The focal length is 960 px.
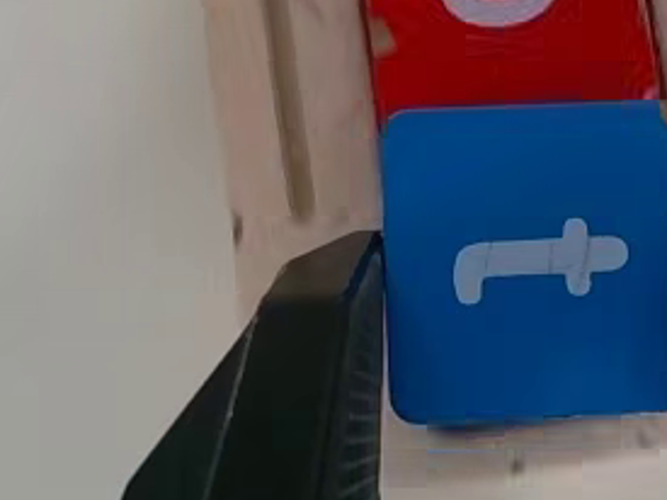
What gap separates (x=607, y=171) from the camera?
9.1 cm

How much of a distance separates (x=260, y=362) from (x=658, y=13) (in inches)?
2.60

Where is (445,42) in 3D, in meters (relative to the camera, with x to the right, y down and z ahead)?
(0.013, -0.024, 0.107)

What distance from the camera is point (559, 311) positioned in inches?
3.60

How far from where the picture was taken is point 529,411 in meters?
0.093

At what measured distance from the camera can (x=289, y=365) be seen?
7.2 cm

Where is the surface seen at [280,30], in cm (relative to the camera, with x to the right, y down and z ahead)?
(-0.6, -2.6, 11.5)

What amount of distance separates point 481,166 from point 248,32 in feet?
0.122

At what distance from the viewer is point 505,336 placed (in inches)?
3.64

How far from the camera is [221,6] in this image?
0.115 m

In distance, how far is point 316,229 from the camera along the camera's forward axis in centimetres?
11.5

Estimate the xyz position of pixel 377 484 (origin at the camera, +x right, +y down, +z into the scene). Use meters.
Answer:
(0.004, 0.021, 0.087)

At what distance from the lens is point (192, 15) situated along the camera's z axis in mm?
118

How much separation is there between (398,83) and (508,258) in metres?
0.027

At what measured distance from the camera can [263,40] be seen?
0.114 meters

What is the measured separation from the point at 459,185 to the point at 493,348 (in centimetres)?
1.6
